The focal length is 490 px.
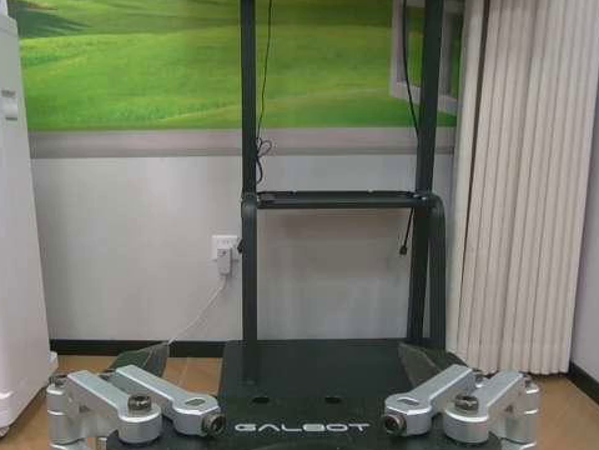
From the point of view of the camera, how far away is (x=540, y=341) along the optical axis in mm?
1561

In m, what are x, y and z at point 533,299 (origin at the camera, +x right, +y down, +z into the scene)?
(0.715, 0.230, 1.539)

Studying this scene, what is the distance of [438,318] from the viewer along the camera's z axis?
138.1 centimetres

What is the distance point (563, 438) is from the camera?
51.43 inches

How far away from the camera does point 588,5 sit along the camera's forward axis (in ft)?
4.55

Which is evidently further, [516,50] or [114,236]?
[114,236]

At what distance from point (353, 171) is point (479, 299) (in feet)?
1.81

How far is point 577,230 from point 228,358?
111.4 cm

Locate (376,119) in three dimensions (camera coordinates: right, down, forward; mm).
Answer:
(237, -329, 1559)

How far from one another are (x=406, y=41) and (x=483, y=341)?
0.95 metres

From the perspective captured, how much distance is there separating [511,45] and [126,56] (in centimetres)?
111.8

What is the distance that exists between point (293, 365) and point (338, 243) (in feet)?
1.40

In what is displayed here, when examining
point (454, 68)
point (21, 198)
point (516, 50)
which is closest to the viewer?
point (21, 198)

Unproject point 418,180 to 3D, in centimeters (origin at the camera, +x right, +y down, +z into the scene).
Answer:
(35.5, -13.1, 150.0)

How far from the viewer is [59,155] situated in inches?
60.00

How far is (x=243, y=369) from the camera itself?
1.34 metres

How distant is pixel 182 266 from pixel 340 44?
868 millimetres

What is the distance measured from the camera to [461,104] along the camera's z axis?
4.809ft

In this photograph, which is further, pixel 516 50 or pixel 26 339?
pixel 516 50

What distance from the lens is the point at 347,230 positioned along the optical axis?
5.326 ft

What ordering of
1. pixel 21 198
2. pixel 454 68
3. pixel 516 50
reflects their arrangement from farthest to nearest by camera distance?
1. pixel 454 68
2. pixel 516 50
3. pixel 21 198

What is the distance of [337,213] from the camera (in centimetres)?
160.9
